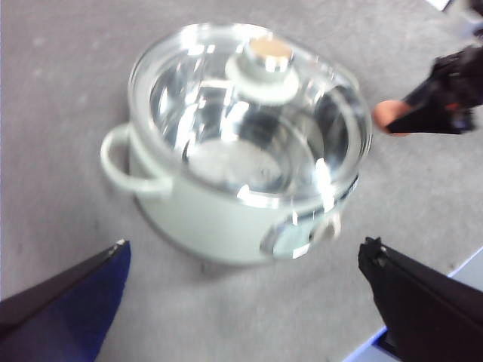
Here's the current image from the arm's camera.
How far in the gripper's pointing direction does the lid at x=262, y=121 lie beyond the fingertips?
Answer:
32.5cm
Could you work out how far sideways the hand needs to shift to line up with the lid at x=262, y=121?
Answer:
1.9cm right
